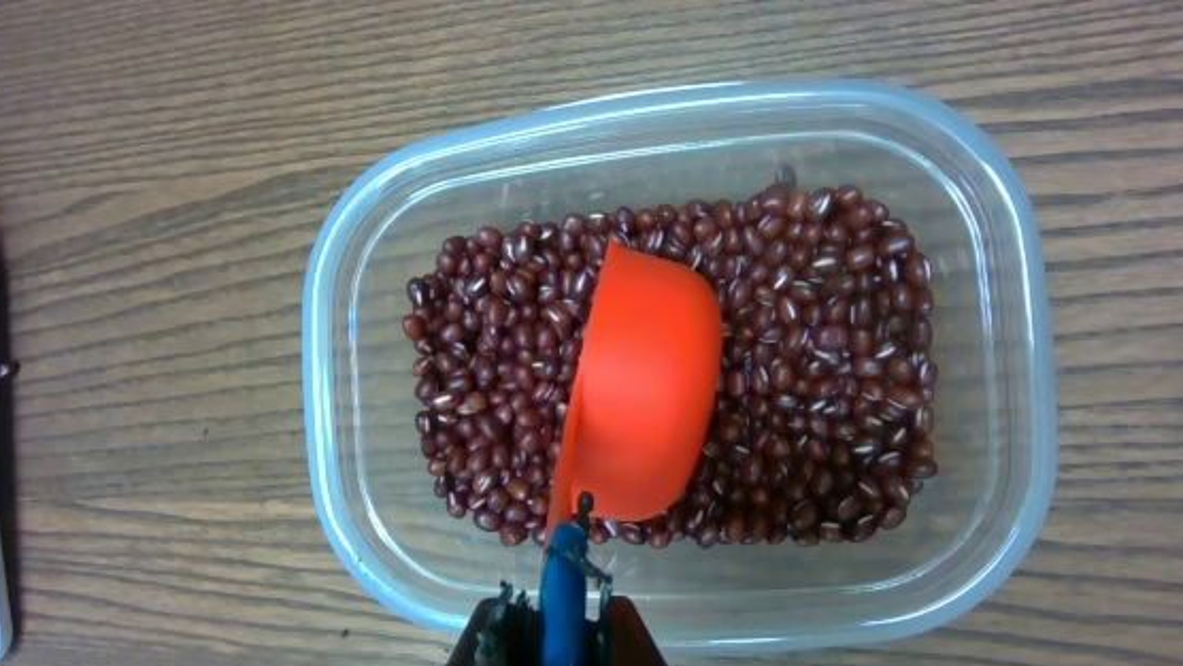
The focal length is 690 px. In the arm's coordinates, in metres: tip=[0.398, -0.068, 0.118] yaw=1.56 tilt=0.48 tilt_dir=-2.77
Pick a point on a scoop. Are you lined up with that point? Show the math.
Scoop: at (647, 375)
Spot straight below the gripper: (576, 633)
Error right in the image ≈ 0.005 m
Error up in the image ≈ 0.037 m
Image right, in the arm's axes = (cos(yaw), sin(yaw)) = (cos(1.56), sin(1.56)) = (0.011, 1.000)
Image up, in the arm's axes = (-sin(yaw), cos(yaw)) = (-1.000, 0.011)
Move = error right · image right + error up · image up = 0.005 · (0.011, 1.000) + 0.037 · (-1.000, 0.011) = (-0.037, 0.005) m
Goal = tip + move = (0.398, -0.068) + (-0.037, 0.005) = (0.361, -0.063) m
Length of the move = √((-0.037)² + 0.005²) = 0.037 m
Lined up (within 0.02 m)? 0.037 ≥ 0.02, so no
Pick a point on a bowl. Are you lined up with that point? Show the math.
Bowl: at (652, 147)
Spot straight below the gripper: (576, 633)
Error right in the image ≈ 0.004 m
Error up in the image ≈ 0.088 m
Image right, in the arm's axes = (cos(yaw), sin(yaw)) = (cos(1.56), sin(1.56)) = (0.011, 1.000)
Image up, in the arm's axes = (-sin(yaw), cos(yaw)) = (-1.000, 0.011)
Move = error right · image right + error up · image up = 0.004 · (0.011, 1.000) + 0.088 · (-1.000, 0.011) = (-0.088, 0.005) m
Goal = tip + move = (0.398, -0.068) + (-0.088, 0.005) = (0.310, -0.063) m
Length of the move = √((-0.088)² + 0.005²) = 0.088 m
Lined up (within 0.02 m)? 0.088 ≥ 0.02, so no
